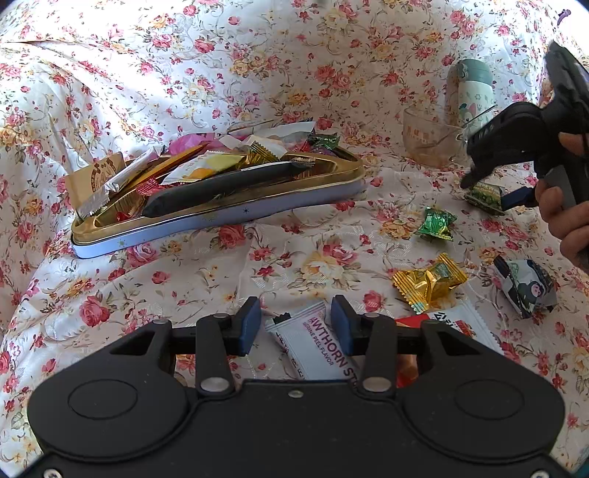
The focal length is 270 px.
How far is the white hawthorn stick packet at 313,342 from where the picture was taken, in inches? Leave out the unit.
5.6

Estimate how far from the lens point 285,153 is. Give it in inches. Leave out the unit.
10.2

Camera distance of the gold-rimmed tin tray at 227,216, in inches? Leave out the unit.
8.6

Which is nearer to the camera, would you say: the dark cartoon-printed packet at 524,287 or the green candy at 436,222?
dark cartoon-printed packet

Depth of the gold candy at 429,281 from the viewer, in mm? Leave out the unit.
158

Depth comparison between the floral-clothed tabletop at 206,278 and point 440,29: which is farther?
point 440,29

